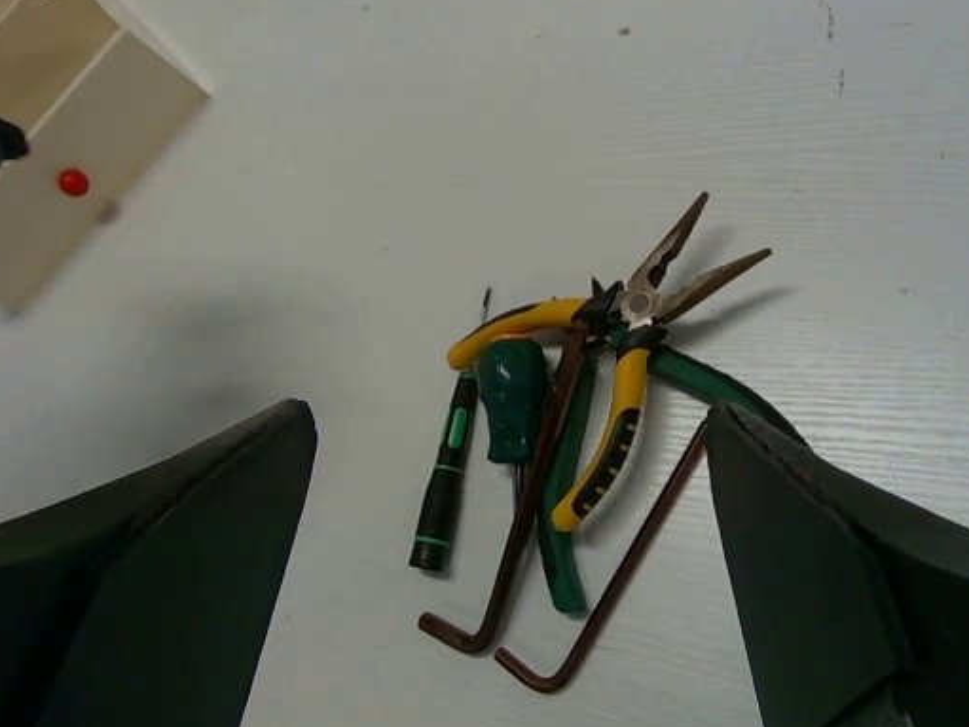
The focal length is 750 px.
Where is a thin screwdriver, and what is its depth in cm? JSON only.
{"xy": [440, 502], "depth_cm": 35.5}
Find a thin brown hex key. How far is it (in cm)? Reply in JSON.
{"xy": [547, 686], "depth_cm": 31.5}
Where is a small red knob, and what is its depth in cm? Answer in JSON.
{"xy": [74, 183], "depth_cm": 53.5}
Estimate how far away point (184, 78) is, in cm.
54.6
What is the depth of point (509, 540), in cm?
33.4
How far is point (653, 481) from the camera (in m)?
0.330
